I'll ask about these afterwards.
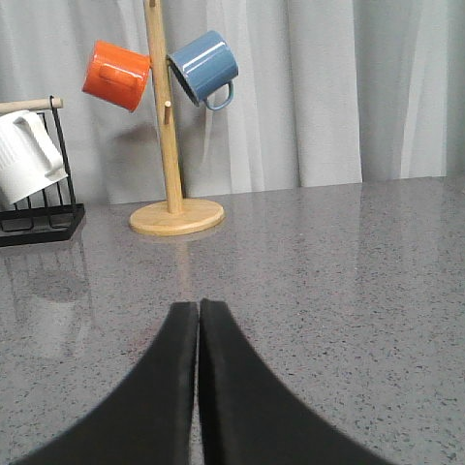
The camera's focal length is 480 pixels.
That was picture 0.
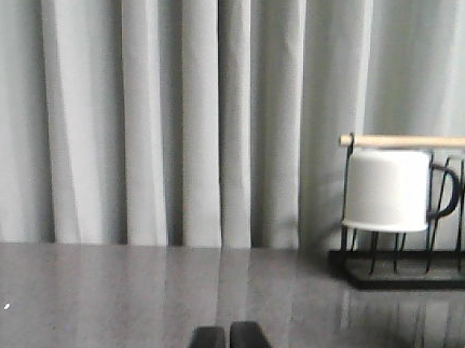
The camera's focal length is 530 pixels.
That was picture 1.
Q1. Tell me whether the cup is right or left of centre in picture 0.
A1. left

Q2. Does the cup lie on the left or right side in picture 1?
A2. right

